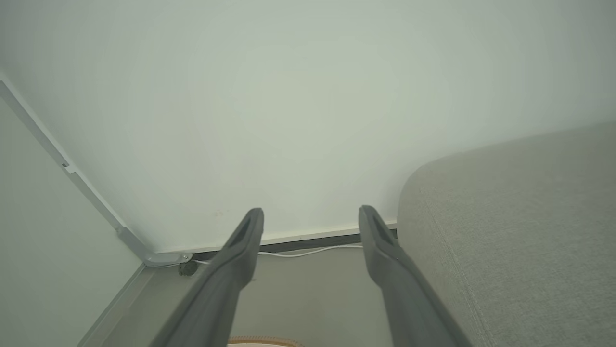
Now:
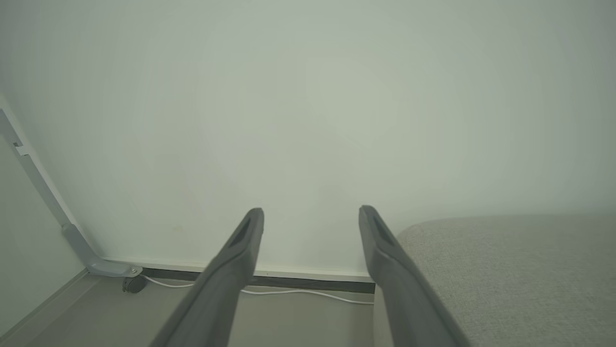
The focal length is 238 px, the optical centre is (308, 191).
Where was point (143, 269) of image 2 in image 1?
[193, 254]
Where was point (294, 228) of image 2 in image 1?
[318, 193]
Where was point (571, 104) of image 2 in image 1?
[544, 38]
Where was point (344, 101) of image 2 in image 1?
[346, 72]
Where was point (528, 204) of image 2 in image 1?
[520, 133]
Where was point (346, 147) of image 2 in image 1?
[353, 112]
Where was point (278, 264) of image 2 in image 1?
[309, 228]
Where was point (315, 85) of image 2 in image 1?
[319, 63]
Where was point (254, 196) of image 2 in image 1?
[280, 171]
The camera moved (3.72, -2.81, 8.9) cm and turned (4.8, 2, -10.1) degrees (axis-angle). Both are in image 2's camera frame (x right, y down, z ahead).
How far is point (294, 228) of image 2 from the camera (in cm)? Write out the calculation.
Same point in image 1: (318, 193)
Lens distortion: small
With the camera's turn undone = (318, 193) rotated by (-4.8, -2, 10.1) degrees = (307, 214)
Parallax in y = 214 − 228 = -14 px
Pixels from centre = 214 − 191 = 23 px
Depth = (focal length × move down − pixels from centre × move ahead) / parallax = (238 × (-2.81) − 23 × 8.9) / (-14) = (-668.78 − 204.7) / (-14) = -873.48 / (-14) = 62.4 cm
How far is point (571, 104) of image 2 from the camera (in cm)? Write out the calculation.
Same point in image 1: (544, 38)
Lens distortion: too large to triangulate
Estimated depth ≈ 38.4 cm
